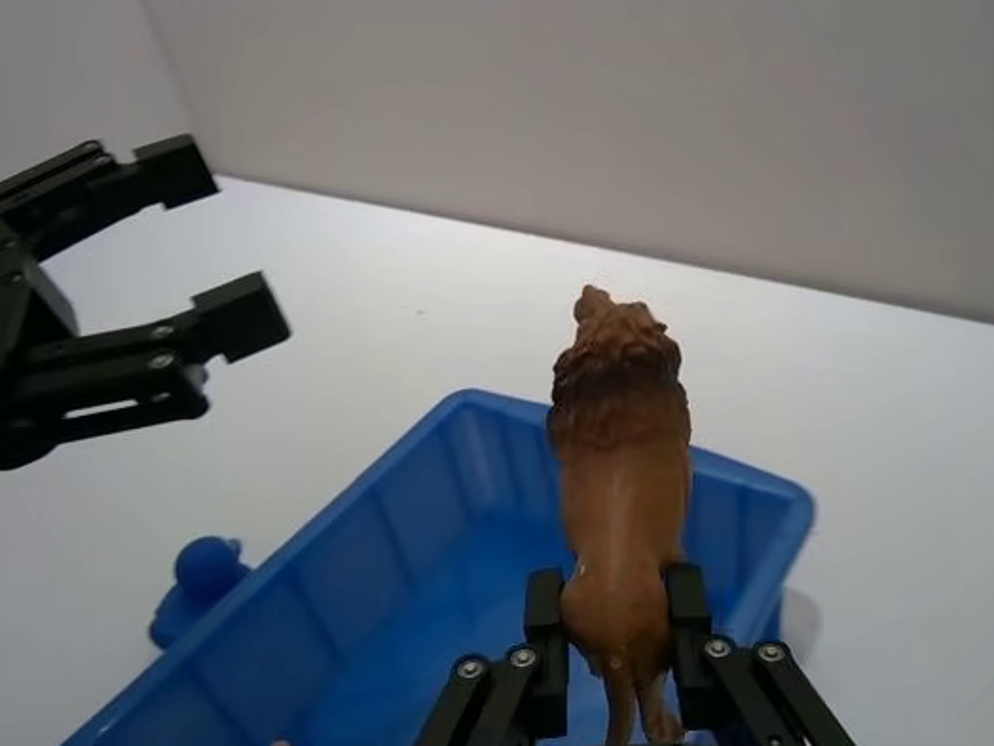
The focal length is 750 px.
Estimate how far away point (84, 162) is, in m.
0.223
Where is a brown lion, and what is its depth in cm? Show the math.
Location: (617, 447)
Endpoints: (564, 515), (685, 515)
Size in the image = 685 - 564 = 121 px
True size ≈ 2.7 cm
Depth = focal length * true size / size in the image = 750 * 2.7 / 121 = 16.7 cm
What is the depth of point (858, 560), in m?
0.346
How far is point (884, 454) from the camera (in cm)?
39.6
